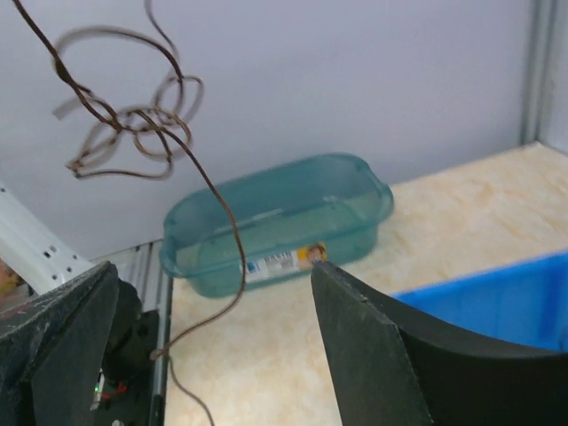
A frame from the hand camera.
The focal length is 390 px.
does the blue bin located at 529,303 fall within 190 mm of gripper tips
no

